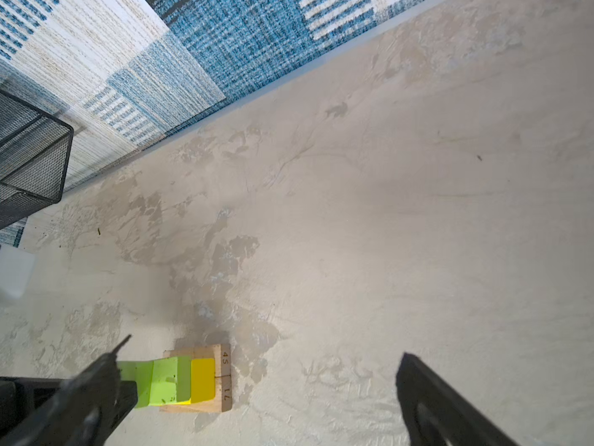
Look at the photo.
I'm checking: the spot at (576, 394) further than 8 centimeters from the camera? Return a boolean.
true

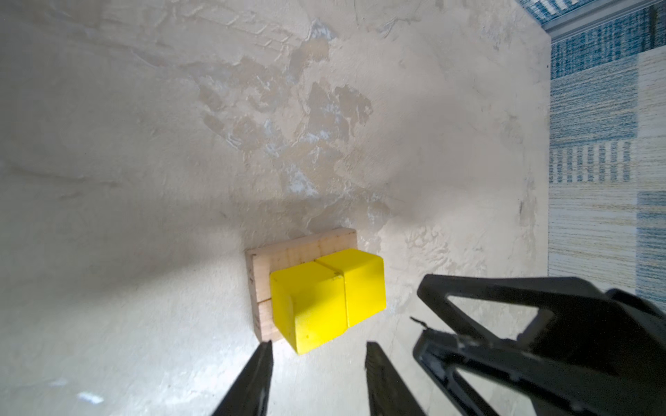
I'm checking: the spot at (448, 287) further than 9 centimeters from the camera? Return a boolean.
true

